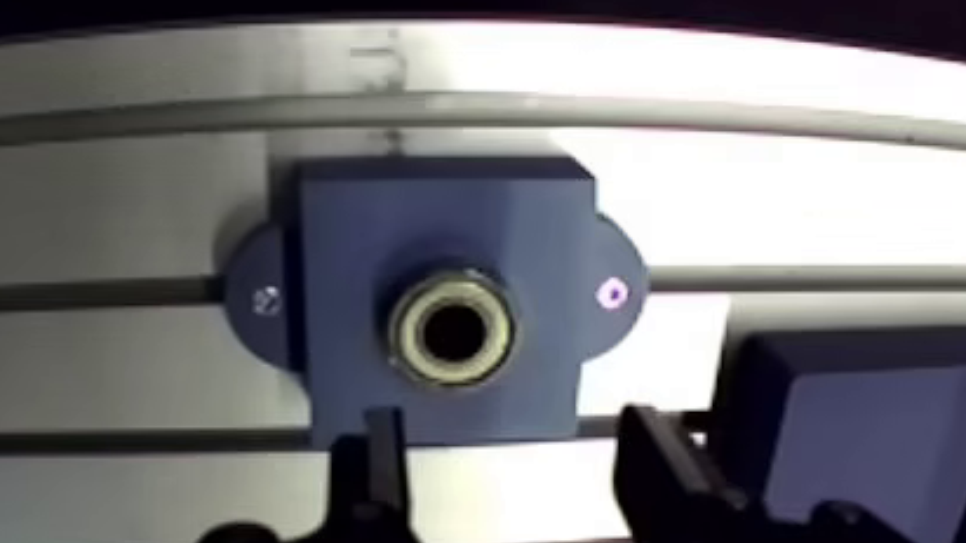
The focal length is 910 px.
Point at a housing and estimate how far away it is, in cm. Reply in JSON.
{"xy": [351, 240], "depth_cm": 22.4}
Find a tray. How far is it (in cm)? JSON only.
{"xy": [880, 428], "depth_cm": 27.7}
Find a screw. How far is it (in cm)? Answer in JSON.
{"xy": [266, 299], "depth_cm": 24.5}
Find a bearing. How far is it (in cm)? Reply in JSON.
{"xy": [450, 330], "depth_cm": 23.2}
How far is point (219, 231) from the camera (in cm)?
24.5
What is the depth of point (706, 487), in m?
0.14
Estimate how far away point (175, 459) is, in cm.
27.8
